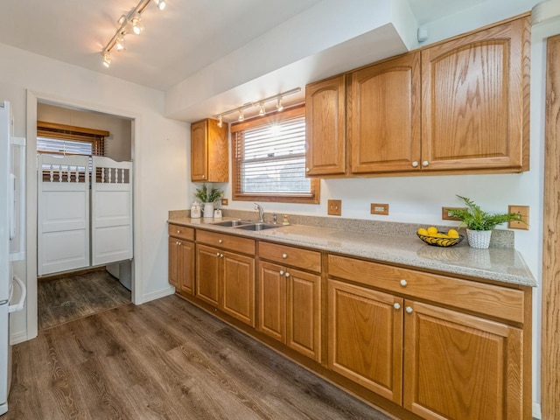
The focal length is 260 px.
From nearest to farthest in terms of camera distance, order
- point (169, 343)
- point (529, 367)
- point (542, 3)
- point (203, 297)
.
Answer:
point (529, 367)
point (542, 3)
point (169, 343)
point (203, 297)

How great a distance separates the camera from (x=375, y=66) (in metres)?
1.74

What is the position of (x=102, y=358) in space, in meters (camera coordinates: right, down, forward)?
(-1.38, 1.15, 2.02)

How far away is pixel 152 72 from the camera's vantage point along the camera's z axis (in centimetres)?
262

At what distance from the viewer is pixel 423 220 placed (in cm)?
188

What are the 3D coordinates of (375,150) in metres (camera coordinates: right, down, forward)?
(0.65, -0.40, 1.77)

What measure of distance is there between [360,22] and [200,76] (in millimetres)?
1680

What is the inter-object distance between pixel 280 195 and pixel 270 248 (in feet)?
3.08

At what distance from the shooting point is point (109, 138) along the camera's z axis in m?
4.20

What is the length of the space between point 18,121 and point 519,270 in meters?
3.57

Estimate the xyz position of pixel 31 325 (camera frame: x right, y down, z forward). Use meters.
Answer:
(-2.17, 1.01, 2.28)

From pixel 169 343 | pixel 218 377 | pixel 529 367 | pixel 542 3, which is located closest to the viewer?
pixel 529 367

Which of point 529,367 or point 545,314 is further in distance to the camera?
point 545,314

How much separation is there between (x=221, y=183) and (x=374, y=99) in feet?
7.47

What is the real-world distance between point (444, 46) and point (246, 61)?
1381 mm

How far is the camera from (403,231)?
1945 mm

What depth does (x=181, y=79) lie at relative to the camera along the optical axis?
278 cm

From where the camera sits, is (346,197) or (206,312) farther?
(206,312)

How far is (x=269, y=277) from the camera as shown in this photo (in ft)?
6.70

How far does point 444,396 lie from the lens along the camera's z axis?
128 cm

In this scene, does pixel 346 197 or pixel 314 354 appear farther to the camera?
pixel 346 197

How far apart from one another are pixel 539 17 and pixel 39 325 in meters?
4.39

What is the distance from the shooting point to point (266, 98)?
8.09 feet
